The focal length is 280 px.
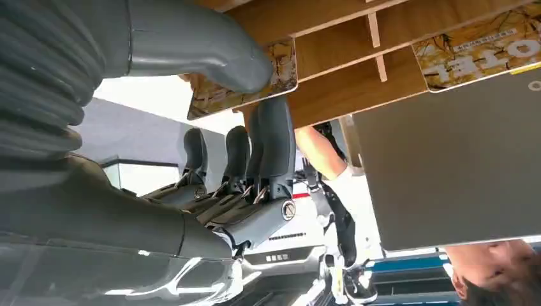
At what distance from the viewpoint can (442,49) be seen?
135 millimetres

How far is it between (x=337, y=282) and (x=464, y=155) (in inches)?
77.18

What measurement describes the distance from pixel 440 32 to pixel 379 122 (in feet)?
0.513

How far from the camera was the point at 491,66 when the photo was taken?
119 mm

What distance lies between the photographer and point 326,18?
13.1 centimetres

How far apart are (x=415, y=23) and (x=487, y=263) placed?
0.664 meters

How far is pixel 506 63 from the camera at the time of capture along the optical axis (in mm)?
117

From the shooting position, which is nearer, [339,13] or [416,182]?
[339,13]

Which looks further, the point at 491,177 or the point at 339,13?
the point at 491,177

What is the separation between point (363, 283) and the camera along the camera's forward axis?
1963 millimetres

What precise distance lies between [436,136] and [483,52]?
15.3 centimetres

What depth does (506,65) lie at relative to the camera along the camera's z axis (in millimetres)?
116

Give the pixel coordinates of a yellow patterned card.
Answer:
[283,71]

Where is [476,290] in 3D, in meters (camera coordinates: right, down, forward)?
(0.451, 0.296, 0.597)

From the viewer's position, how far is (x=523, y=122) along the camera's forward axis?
0.238 meters

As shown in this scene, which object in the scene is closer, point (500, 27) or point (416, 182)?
point (500, 27)

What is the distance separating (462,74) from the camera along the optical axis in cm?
12.3

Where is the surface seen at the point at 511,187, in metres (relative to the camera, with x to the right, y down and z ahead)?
(0.198, 0.027, 0.225)
